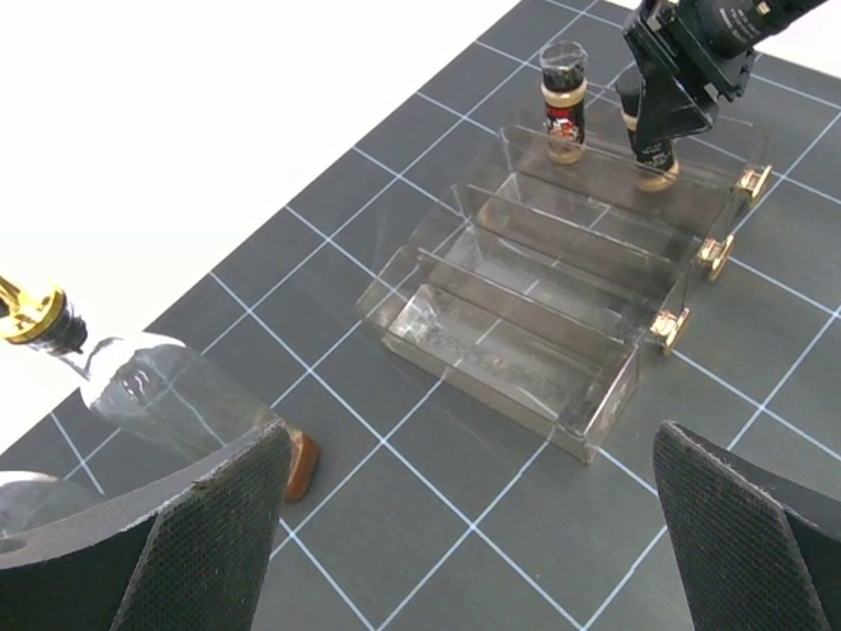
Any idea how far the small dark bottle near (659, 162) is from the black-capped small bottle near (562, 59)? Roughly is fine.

approx. 12 centimeters

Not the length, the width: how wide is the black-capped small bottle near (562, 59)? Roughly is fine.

approx. 3 centimeters

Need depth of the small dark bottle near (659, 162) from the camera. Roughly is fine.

approx. 53 centimeters

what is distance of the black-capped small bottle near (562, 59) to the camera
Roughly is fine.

approx. 51 centimeters

